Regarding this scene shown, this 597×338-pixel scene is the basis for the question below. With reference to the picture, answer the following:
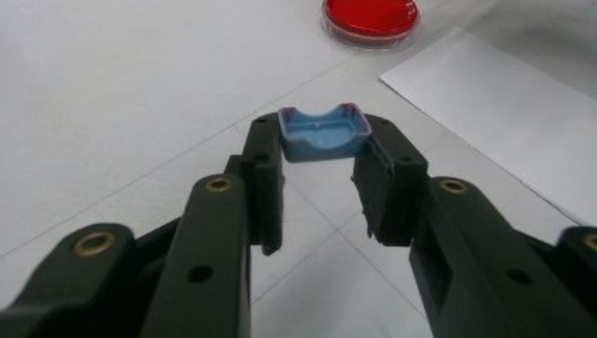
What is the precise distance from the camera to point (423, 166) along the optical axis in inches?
3.27

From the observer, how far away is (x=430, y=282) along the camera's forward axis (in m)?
0.07

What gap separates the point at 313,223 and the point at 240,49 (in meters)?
0.15

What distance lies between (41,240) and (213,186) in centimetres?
12.6

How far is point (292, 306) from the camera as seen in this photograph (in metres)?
0.14

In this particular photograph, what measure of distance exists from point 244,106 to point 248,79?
1.05 inches

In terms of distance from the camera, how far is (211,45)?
238mm

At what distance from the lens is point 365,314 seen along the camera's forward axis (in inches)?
5.26

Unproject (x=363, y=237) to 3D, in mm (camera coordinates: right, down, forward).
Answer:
(33, 34, 154)

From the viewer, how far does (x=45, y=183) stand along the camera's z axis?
164 mm

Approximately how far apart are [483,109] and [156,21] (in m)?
0.26

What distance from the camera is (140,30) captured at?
0.25 metres

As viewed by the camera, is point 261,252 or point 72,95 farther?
point 72,95

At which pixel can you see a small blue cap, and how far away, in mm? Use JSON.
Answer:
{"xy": [324, 131], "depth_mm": 111}

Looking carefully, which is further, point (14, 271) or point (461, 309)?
point (14, 271)

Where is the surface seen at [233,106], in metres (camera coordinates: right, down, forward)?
(-0.043, -0.042, 0.202)

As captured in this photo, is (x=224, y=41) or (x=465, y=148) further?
(x=224, y=41)

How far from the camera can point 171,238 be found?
0.08 metres
